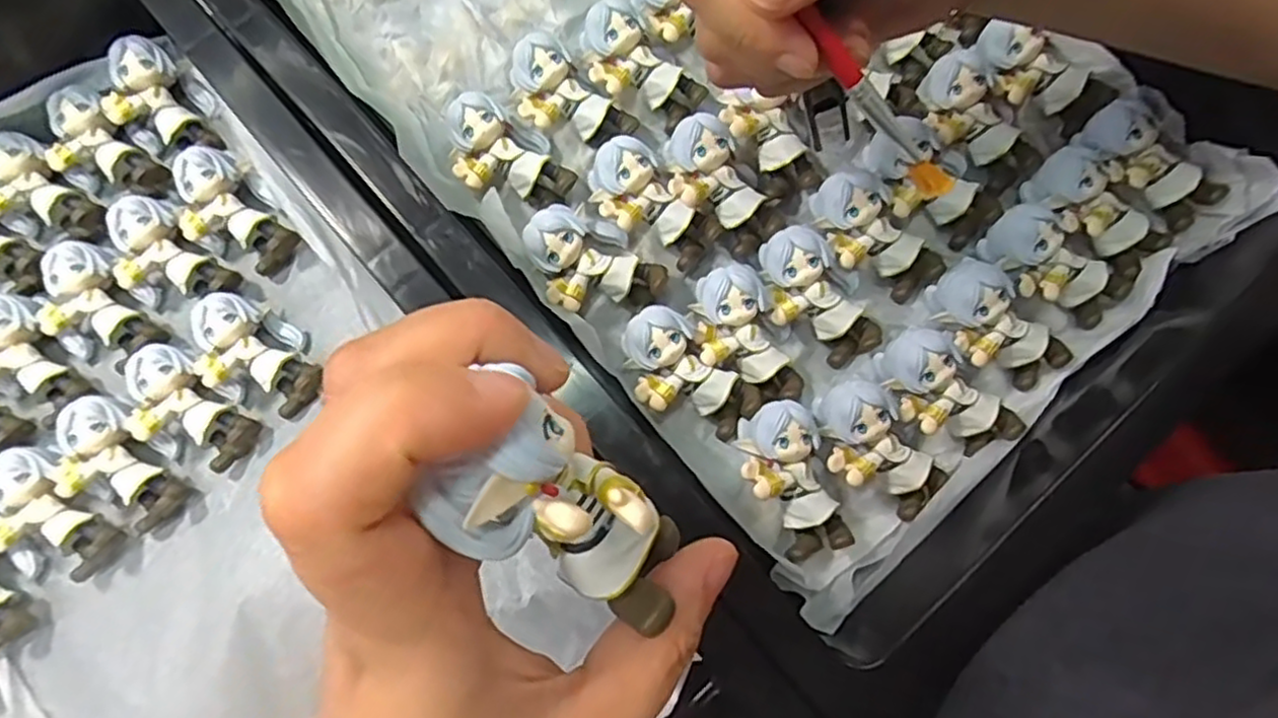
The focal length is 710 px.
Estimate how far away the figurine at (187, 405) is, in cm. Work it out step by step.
Edges: (129, 357), (239, 460)
Actual span: about 6.7 cm
Apparent span = sqrt((239 - 129)^2 + (460 - 357)^2) = 151 px
Distance from the camera = focal length * actual span / apparent span = 710 * 6.7 / 151 = 31.5 cm
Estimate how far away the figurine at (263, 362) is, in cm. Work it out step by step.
Edges: (191, 326), (322, 380)
Actual span: about 6.4 cm
Apparent span = sqrt((322 - 191)^2 + (380 - 326)^2) = 142 px
Distance from the camera = focal length * actual span / apparent span = 710 * 6.4 / 142 = 32.0 cm
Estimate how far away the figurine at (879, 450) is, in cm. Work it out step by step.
Edges: (830, 388), (918, 514)
Actual span: about 6.3 cm
Apparent span = sqrt((918 - 830)^2 + (514 - 388)^2) = 154 px
Distance from the camera = focal length * actual span / apparent span = 710 * 6.3 / 154 = 29.0 cm
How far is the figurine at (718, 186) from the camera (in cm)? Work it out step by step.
Edges: (676, 125), (756, 250)
Actual span: about 6.6 cm
Apparent span = sqrt((756 - 676)^2 + (250 - 125)^2) = 148 px
Distance from the camera = focal length * actual span / apparent span = 710 * 6.6 / 148 = 31.7 cm
